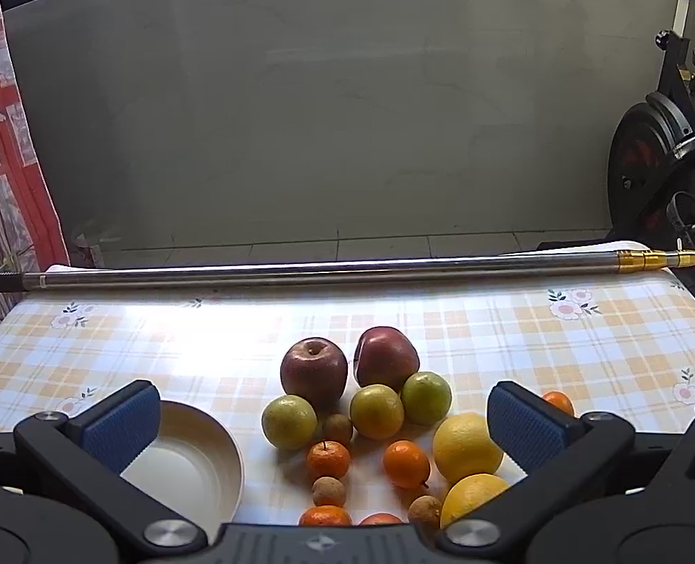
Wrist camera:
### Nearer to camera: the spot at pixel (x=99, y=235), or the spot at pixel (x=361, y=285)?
It looks like the spot at pixel (x=361, y=285) is nearer.

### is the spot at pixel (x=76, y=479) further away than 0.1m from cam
no

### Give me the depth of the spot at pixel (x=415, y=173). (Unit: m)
Approximately 1.58m.

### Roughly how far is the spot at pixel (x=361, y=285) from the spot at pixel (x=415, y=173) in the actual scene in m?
About 1.03m apart.

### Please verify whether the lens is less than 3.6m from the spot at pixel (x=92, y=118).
yes

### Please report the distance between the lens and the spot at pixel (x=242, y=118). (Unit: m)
It's about 1.52m away.

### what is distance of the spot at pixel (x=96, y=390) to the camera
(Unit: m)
Estimated at 0.50m.

